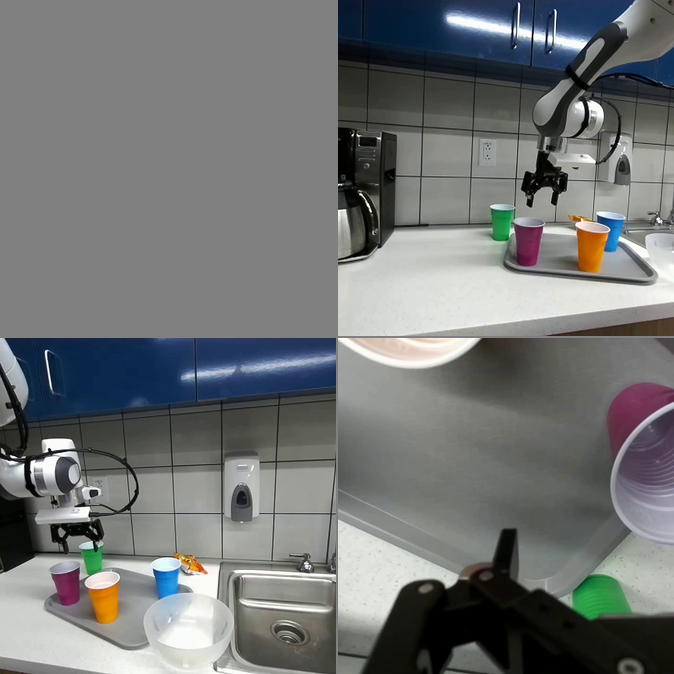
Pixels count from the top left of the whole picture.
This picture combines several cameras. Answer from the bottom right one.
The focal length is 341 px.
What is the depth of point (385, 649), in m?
0.081
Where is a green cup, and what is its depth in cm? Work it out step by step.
Position in the image: (600, 596)
Endpoints: (572, 600), (623, 592)
Size in pixels = sqrt((623 - 572)^2 + (600 - 592)^2) = 52 px
Actual size ≈ 5.7 cm
Depth = focal length * actual size / size in pixels = 341 * 5.7 / 52 = 37.4 cm
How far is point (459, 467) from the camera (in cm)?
31.4
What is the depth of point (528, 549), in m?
0.364
